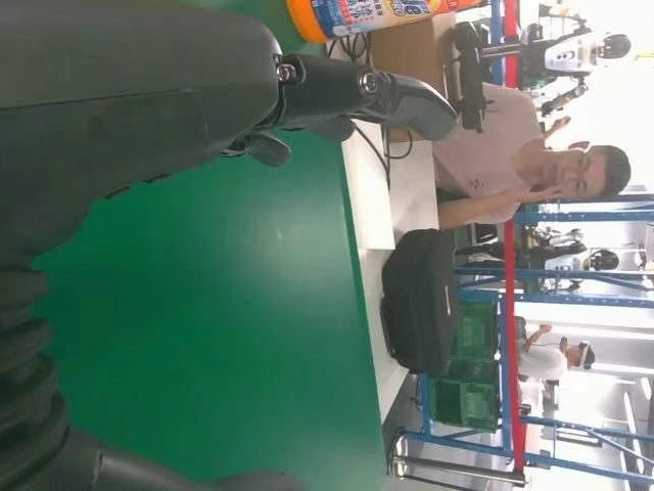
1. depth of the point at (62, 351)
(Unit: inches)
11.5
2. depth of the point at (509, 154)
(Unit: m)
1.265
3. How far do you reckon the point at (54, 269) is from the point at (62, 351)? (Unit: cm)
5.3
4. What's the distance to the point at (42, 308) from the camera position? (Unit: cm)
28.1
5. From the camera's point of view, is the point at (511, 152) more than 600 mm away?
Yes.
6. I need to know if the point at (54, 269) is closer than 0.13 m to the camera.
No.
